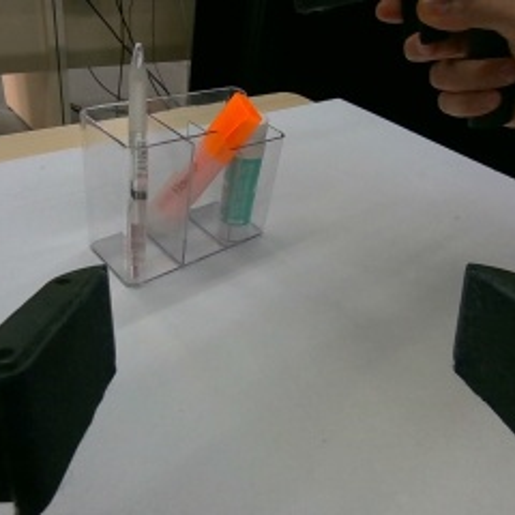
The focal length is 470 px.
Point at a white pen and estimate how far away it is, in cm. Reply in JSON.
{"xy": [136, 215], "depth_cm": 27.7}
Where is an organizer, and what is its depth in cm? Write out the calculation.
Pixel: (196, 226)
Edge pixels: (86, 200), (275, 173)
Apparent size = sqrt((275 - 86)^2 + (200 - 173)^2) = 191 px
Actual size: about 13.5 cm
Depth = focal length * actual size / apparent size = 470 * 13.5 / 191 = 33.2 cm
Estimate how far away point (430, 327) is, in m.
0.326
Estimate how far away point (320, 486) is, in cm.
22.4
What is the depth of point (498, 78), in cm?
26.5
